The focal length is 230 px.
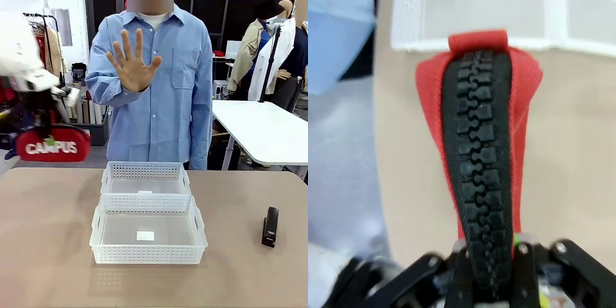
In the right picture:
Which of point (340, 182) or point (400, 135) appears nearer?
point (400, 135)

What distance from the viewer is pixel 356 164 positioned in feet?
4.90

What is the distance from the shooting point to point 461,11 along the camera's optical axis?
312 mm

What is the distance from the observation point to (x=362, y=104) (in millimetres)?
1384

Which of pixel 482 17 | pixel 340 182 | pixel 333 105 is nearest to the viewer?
pixel 482 17

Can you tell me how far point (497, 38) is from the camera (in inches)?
3.91

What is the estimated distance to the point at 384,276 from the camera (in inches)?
65.43

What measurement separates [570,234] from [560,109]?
0.722 ft

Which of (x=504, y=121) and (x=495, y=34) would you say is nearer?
(x=504, y=121)

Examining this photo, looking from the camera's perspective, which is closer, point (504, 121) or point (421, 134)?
point (504, 121)

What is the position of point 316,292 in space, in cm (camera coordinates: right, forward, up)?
(-183.4, 209.3, -166.9)

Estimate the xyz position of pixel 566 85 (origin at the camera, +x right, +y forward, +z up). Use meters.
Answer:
(0.154, 0.314, 0.103)

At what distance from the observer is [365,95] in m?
1.37

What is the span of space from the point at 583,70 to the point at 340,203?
1794 mm

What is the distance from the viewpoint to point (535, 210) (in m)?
0.37

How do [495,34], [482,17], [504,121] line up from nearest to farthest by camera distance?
[504,121] → [495,34] → [482,17]

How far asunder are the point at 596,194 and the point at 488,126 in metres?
0.35

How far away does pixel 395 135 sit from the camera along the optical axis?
0.38 metres

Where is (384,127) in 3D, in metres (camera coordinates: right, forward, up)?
(-0.133, 0.383, 0.044)

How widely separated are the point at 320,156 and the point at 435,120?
71.34 inches

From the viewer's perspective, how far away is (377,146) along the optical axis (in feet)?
1.29

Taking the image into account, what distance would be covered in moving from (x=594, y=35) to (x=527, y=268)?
347 millimetres

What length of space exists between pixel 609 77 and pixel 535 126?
147 mm
